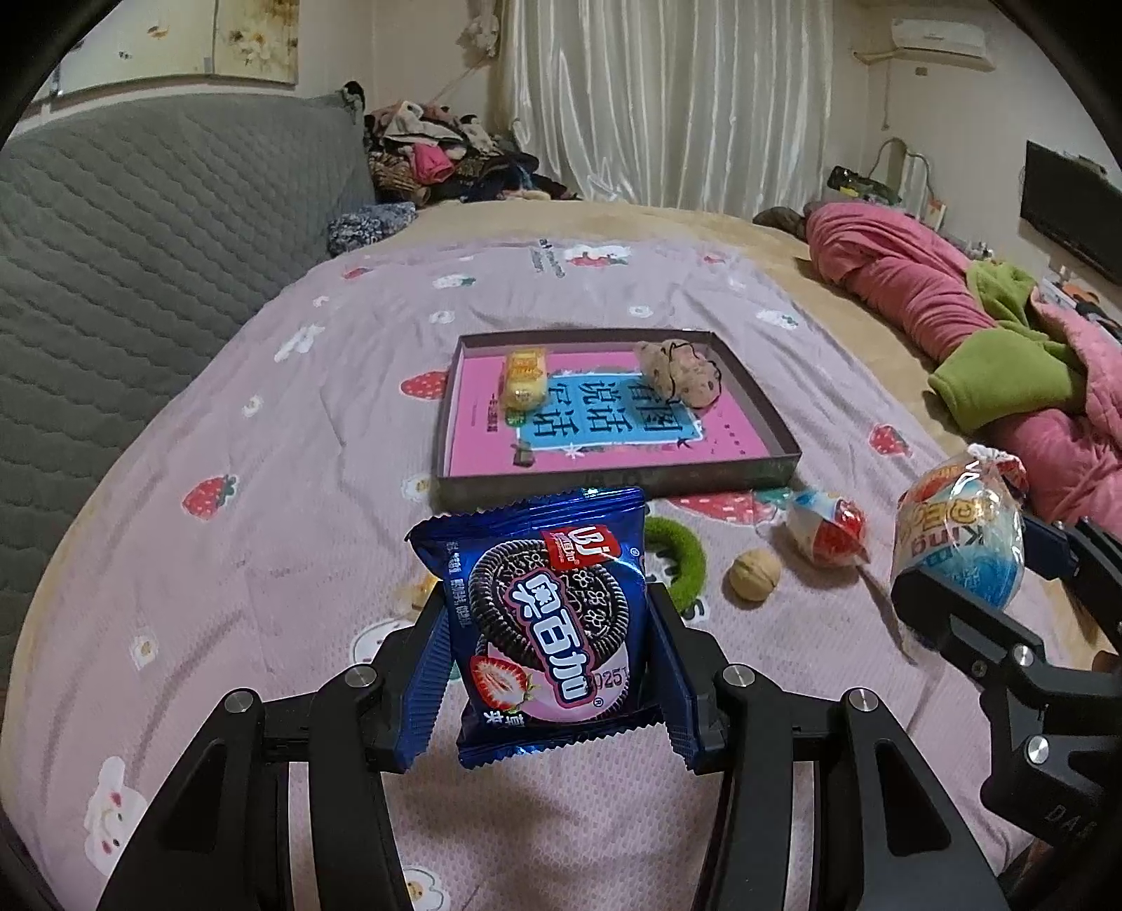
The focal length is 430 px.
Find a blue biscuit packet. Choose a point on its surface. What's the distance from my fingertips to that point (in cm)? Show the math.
Where the fingertips would meet: at (553, 593), depth ≈ 13.1 cm
Blue biscuit packet: at (543, 577), depth ≈ 11.0 cm
Ahead = object depth - fingertip depth = 11.0 - 13.1 = -2.1 cm
Right of the fingertips ≈ -0.2 cm
Down from the fingertips ≈ -1.0 cm
Total distance = √(ahead² + right² + down²) = √((-2.1)² + (-0.2)² + (-1.0)²) = 2.3 cm
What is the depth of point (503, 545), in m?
0.11
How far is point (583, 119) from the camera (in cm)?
177.6
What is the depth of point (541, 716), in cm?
9.7
